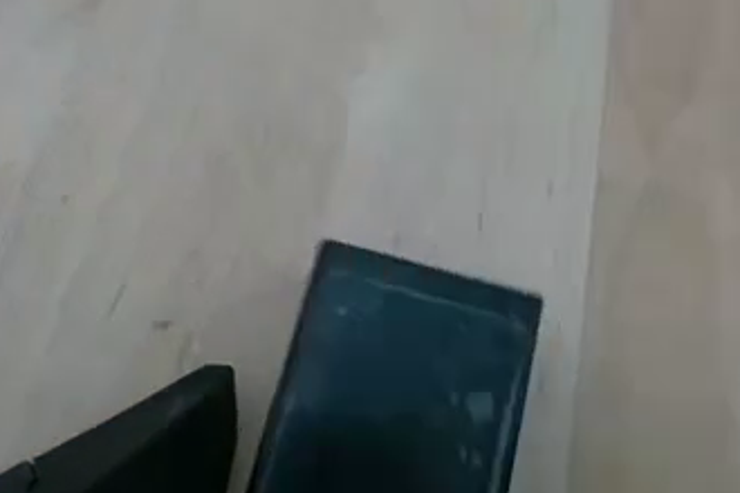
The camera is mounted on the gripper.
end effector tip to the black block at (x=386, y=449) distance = 3 centimeters
